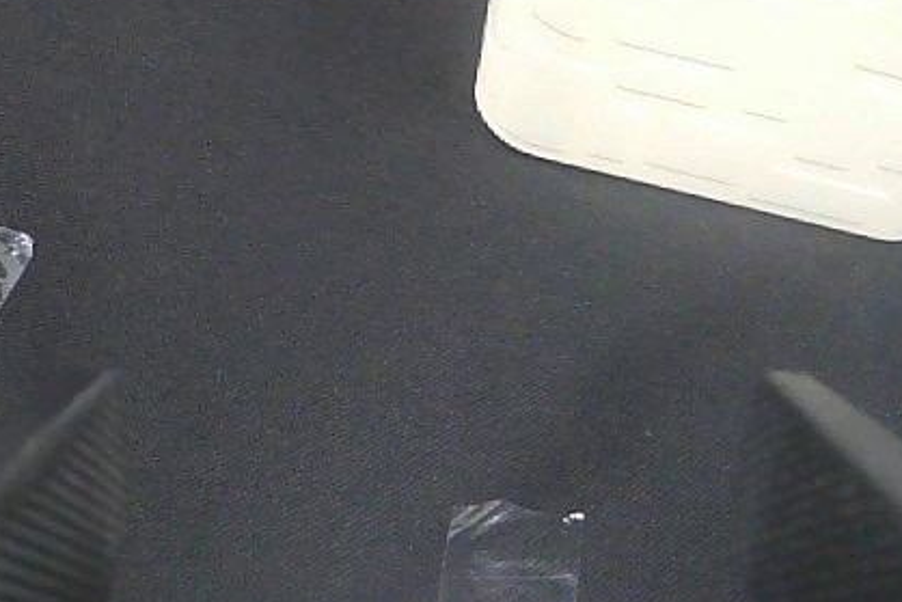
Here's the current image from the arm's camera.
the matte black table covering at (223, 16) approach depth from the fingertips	37.2cm
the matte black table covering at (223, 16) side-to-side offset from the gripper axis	8.7cm to the left
